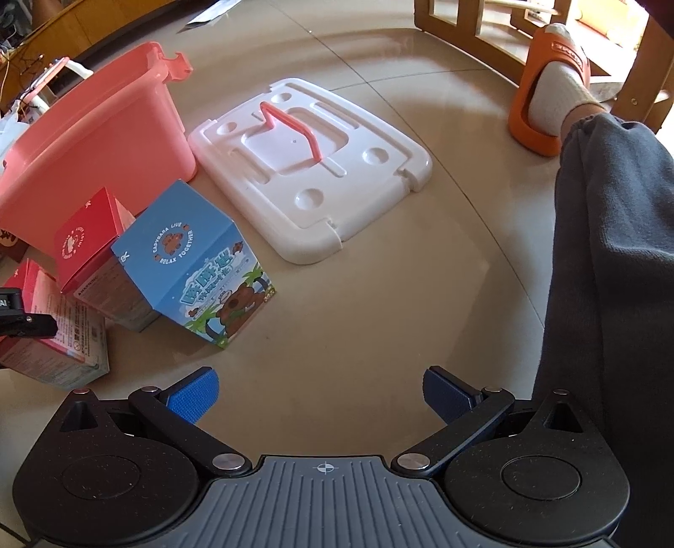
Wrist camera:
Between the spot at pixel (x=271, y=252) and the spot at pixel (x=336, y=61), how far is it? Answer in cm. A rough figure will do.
39 cm.
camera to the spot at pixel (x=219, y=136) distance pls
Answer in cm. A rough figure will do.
35 cm.
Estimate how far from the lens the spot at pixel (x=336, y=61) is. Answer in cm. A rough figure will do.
43 cm.
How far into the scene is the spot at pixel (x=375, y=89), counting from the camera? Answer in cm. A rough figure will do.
38 cm.
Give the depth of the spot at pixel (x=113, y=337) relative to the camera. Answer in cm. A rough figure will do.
28 cm.
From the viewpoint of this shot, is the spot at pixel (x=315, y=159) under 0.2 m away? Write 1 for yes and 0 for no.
0
